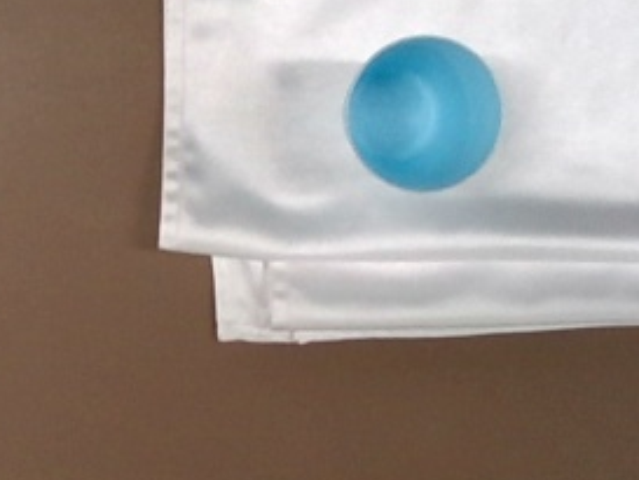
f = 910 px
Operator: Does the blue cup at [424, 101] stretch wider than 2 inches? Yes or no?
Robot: yes
